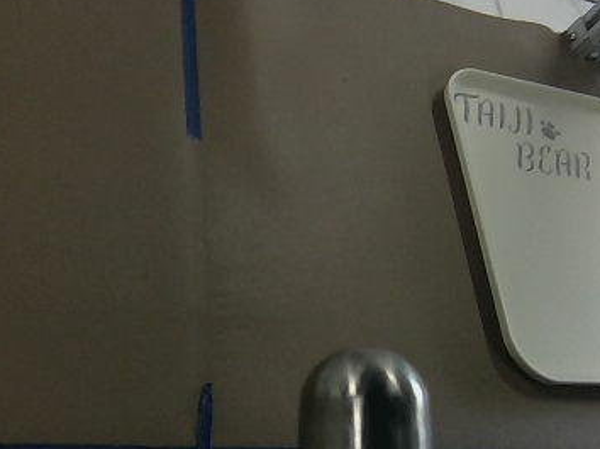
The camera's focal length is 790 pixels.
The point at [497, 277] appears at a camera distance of 21.5 inches.
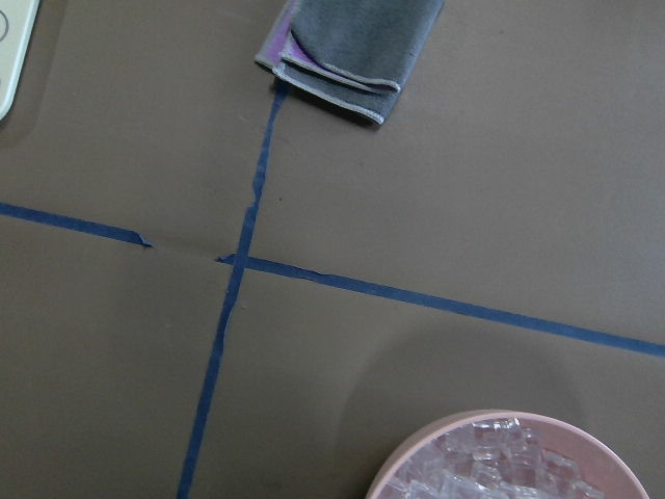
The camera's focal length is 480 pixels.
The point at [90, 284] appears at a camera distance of 15.6 inches.
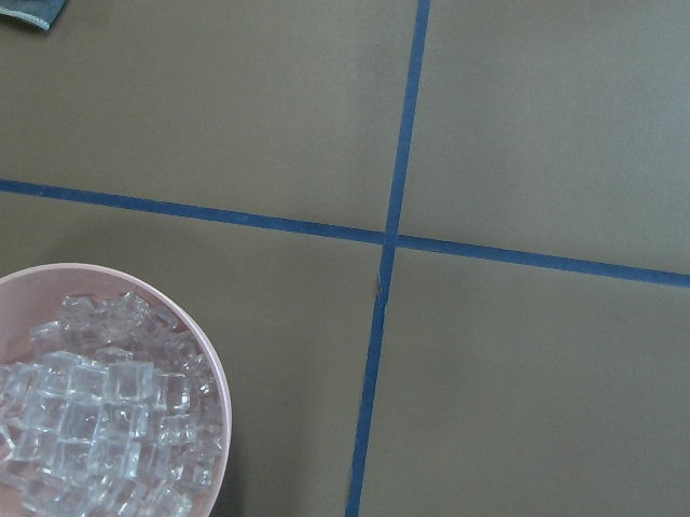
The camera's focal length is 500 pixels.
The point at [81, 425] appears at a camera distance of 13.0 inches.
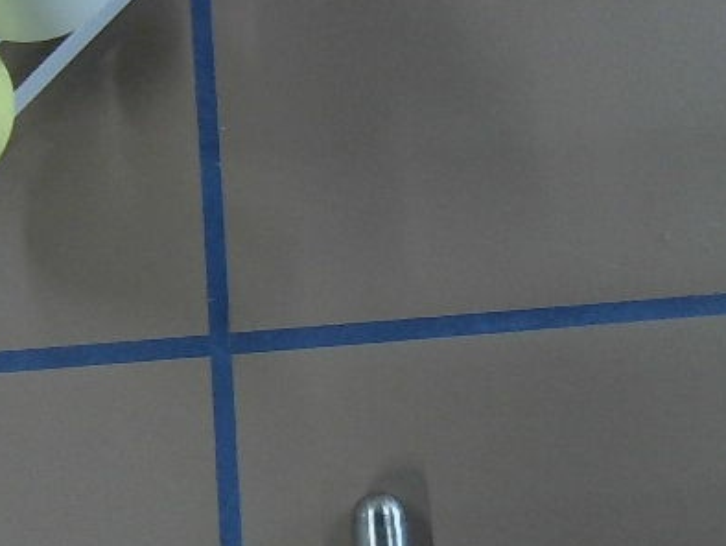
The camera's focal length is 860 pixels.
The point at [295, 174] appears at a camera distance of 15.7 inches.
